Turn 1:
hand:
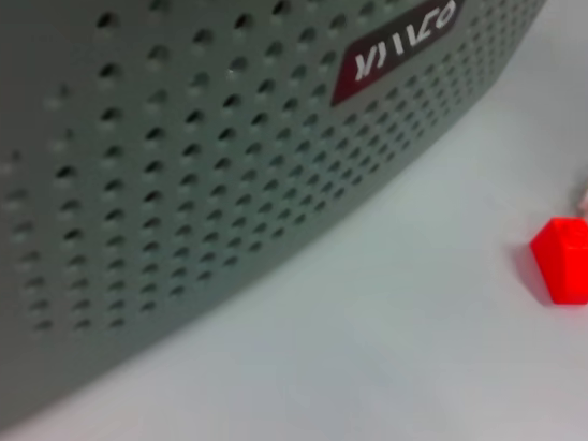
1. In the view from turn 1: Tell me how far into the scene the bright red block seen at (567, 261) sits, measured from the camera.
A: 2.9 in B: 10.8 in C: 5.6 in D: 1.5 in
B
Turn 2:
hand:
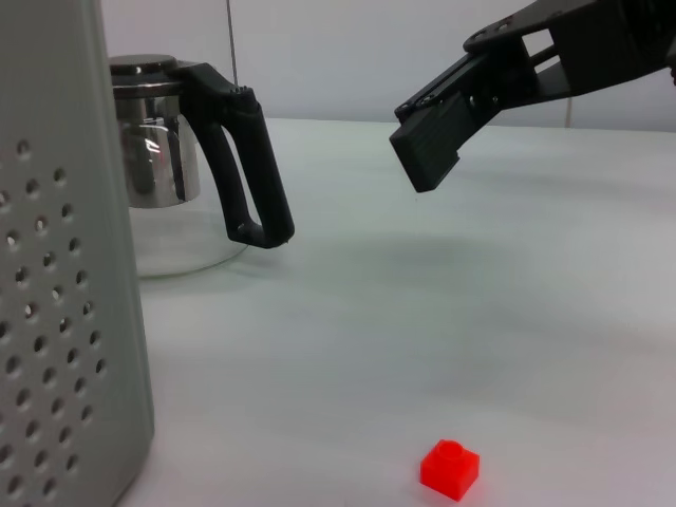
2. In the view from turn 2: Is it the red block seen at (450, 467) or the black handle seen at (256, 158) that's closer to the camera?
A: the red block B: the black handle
A
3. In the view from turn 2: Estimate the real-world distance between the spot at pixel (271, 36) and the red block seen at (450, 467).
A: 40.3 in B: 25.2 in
B
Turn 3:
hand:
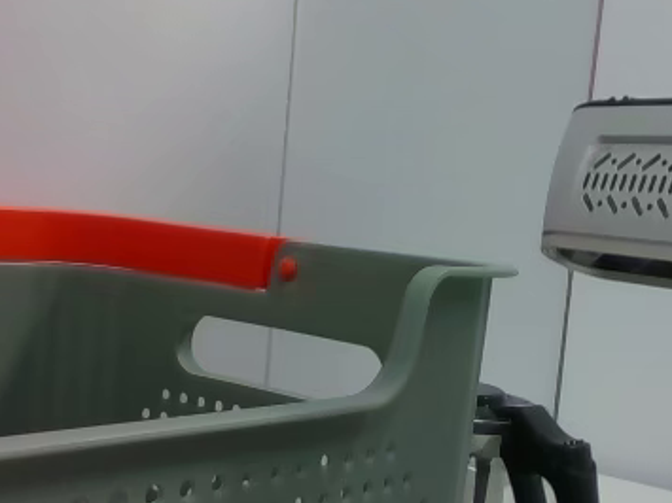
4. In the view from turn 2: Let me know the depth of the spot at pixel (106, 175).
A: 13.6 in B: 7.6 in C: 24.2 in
B
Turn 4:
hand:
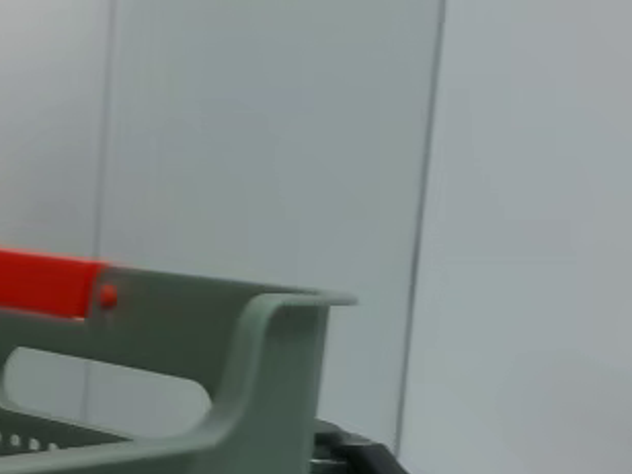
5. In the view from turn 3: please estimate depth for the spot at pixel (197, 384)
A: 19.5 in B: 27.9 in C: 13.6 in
A
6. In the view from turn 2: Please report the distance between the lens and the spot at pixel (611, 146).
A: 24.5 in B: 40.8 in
A
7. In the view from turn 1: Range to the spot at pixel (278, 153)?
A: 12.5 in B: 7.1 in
B
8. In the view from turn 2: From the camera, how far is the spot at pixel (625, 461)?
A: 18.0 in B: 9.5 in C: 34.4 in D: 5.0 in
B
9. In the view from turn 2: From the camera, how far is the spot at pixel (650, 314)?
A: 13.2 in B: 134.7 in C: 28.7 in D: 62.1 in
A
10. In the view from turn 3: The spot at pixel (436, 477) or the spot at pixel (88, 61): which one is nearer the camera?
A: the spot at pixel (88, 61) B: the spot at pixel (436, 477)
B
